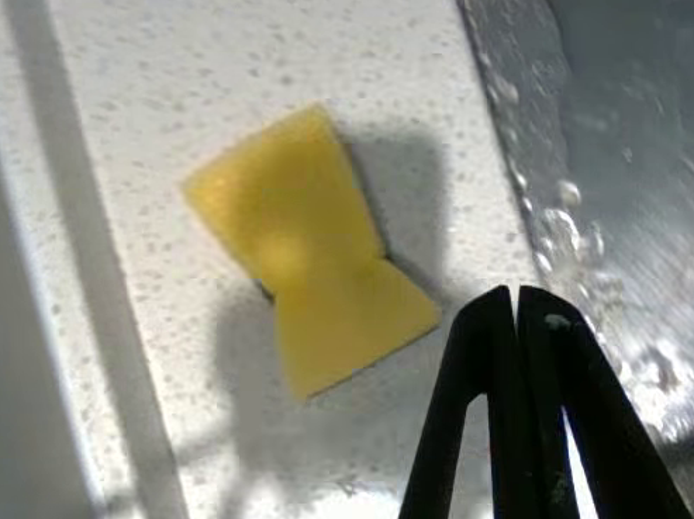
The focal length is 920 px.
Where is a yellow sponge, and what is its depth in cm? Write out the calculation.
Position in the image: (276, 199)
Endpoints: (246, 139), (372, 362)
Size in pixels = sqrt((372 - 246)^2 + (362 - 139)^2) = 256 px
Actual size: about 9.5 cm
Depth = focal length * actual size / size in pixels = 920 * 9.5 / 256 = 34.1 cm
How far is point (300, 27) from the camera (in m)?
0.357
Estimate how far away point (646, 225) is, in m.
0.580
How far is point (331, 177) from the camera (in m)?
0.336
